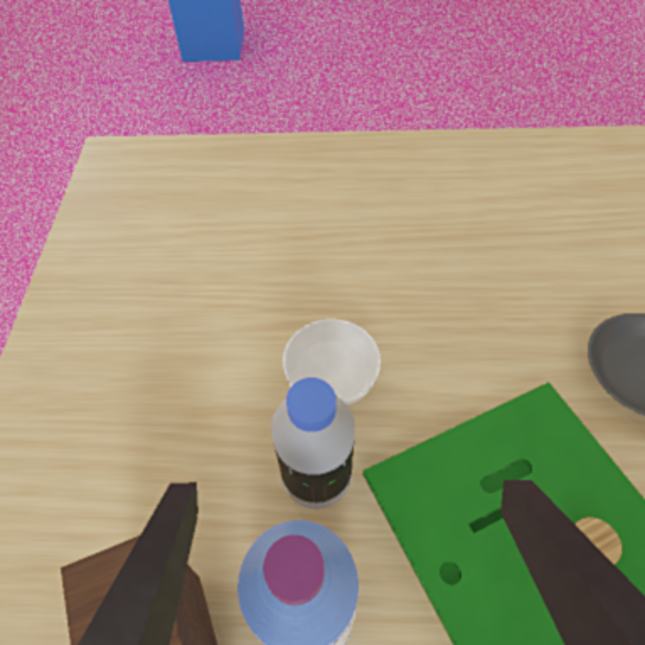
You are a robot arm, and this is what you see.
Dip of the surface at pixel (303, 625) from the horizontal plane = 53 degrees
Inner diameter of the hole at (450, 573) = 1.5 centimeters
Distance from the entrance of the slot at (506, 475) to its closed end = 0.6 centimeters
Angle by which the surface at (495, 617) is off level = 0 degrees
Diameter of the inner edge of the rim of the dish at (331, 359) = 7.6 centimeters
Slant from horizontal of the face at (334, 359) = 0 degrees
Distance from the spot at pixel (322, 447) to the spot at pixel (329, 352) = 15.4 centimeters
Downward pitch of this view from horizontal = 56 degrees
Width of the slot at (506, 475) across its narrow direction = 1.3 centimeters
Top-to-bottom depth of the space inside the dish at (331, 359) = 2.0 centimeters
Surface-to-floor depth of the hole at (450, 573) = 0.5 centimeters
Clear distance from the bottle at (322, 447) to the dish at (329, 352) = 1.9 centimeters
